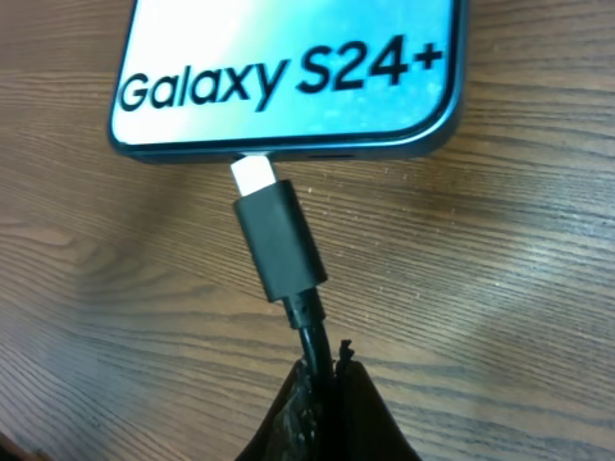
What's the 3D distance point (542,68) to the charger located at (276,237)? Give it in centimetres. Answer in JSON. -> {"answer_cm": 20.9}
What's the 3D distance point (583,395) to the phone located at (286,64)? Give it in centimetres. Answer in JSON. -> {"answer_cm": 20.3}
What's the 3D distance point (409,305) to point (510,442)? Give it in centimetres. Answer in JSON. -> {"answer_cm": 8.3}
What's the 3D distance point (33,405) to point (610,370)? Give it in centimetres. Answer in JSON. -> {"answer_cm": 45.4}
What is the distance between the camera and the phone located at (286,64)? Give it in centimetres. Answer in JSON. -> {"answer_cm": 7.4}
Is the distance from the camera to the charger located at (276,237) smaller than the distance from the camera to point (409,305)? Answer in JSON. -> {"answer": true}
